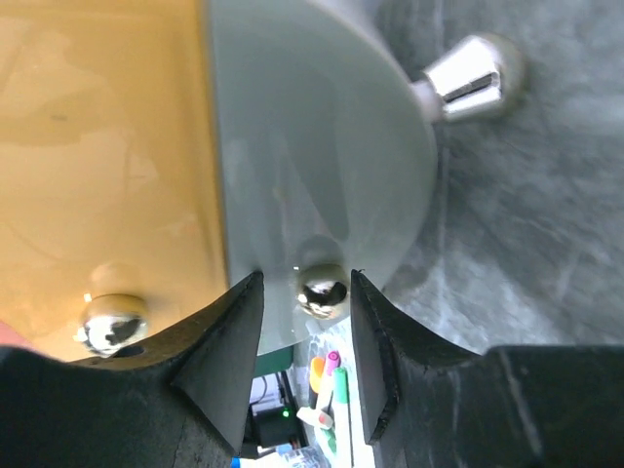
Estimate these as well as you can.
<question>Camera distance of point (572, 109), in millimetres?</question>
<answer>104 millimeters.</answer>
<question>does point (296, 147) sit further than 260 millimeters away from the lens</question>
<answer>No.</answer>
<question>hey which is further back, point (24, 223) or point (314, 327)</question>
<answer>Point (314, 327).</answer>
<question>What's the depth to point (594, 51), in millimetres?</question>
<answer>97 millimeters.</answer>
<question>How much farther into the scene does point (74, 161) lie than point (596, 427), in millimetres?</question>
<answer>57 millimeters.</answer>
